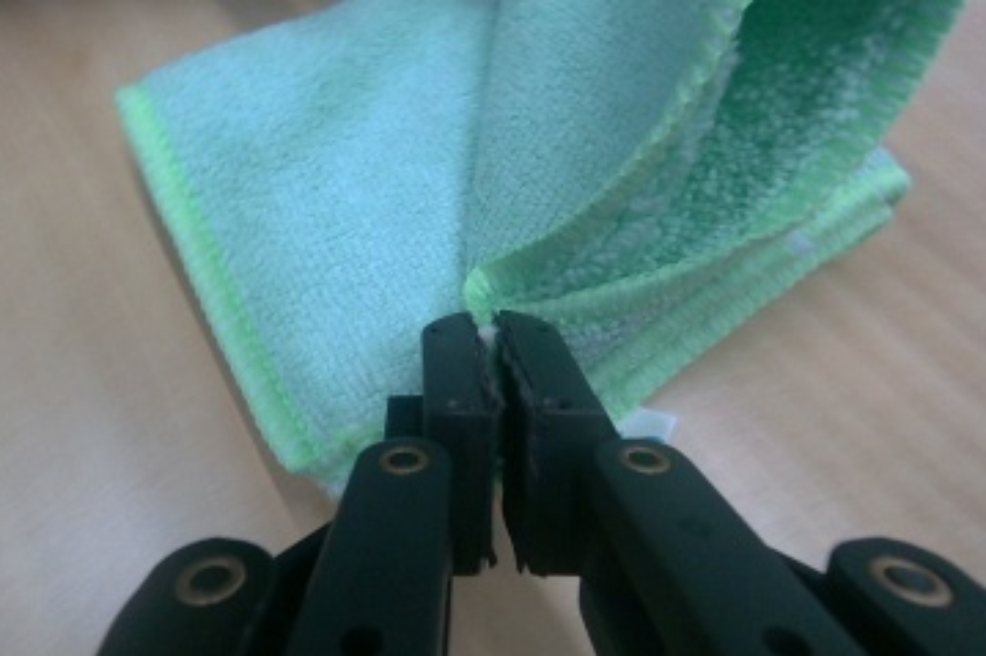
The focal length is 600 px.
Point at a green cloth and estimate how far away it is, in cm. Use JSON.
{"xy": [402, 177], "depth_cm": 11.6}
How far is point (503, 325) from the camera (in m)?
0.090
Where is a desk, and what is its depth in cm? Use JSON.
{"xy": [4, 382], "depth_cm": 13.0}
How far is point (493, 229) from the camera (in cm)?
10.4
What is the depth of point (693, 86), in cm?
9.2
